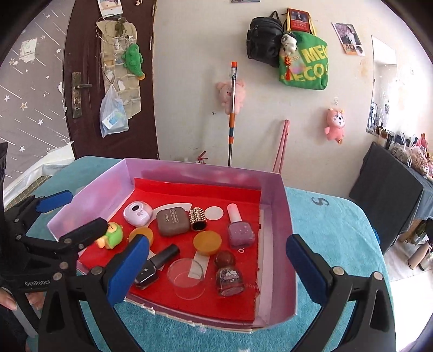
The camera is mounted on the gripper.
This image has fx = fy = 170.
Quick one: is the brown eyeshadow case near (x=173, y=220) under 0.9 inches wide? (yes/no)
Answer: no
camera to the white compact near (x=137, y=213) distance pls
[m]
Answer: About 0.238 meters.
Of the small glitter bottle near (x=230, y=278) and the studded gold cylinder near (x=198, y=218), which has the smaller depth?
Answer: Closer: the small glitter bottle
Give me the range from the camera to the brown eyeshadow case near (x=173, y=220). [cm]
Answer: It's about 23.7 centimeters away.
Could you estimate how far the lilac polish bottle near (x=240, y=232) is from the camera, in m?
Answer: That's 0.216 meters.
